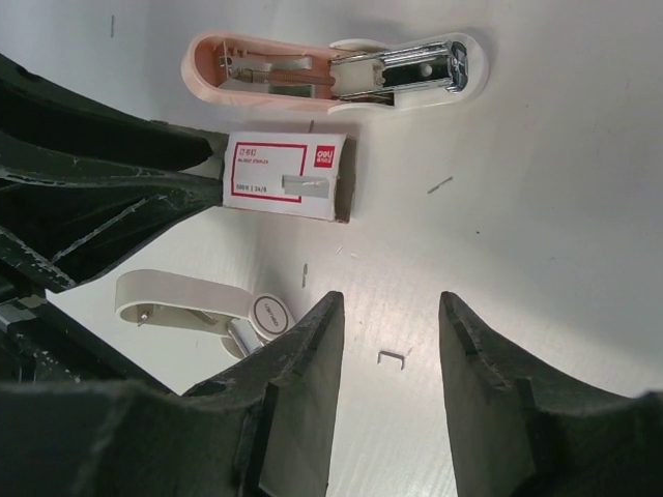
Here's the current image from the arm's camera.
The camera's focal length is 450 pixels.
**Question:** Calculate the distance from the box seen at <290, 170> to the round label seen at <268, 310>. (in centimetres) Roughly is fine. Don't use digits.
**Answer:** Seven centimetres

**Question:** How wide is the box where the fingers would close on it in centimetres? Roughly is fine. Don't use digits.
**Answer:** Four centimetres

**Question:** Depth estimate for the round label seen at <268, 310>, please. (in centimetres) Roughly is fine. Don't use digits.
**Answer:** Twenty-two centimetres

